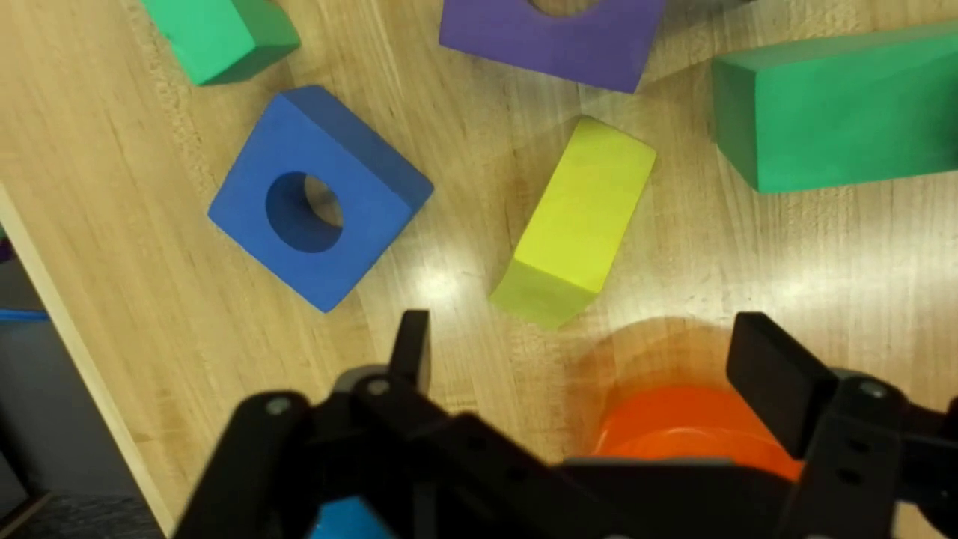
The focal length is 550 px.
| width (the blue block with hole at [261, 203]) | 77 millimetres. |
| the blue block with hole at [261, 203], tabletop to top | 38 millimetres. |
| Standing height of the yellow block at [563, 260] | 53 millimetres. |
